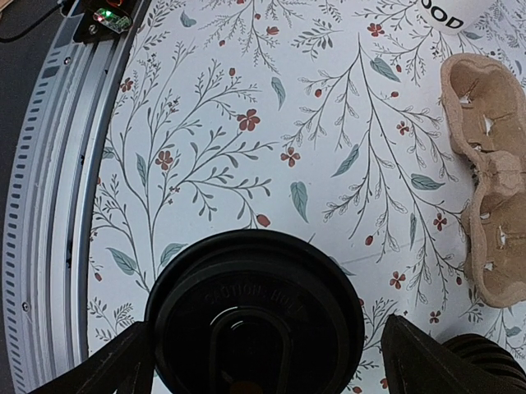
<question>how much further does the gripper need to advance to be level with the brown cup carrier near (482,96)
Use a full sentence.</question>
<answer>Depth-wise, along the approach, the brown cup carrier lies in front of the fingers by 16.4 centimeters.</answer>
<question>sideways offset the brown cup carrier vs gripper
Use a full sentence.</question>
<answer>The sideways correction needed to align the end effector with the brown cup carrier is 21.5 centimeters to the right.</answer>
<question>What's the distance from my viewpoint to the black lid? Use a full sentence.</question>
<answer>Seen from the camera, the black lid lies at a depth of 8.7 centimeters.</answer>
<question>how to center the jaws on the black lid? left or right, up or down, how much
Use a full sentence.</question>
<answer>To point right at the black lid, I need to shift 0.4 centimeters to the left and 1.4 centimeters up.</answer>
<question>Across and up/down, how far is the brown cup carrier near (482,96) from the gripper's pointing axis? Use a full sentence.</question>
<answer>The sideways and vertical offset from the gripper's axis to the brown cup carrier near (482,96) is 21.5 centimeters to the right and 8.8 centimeters up.</answer>
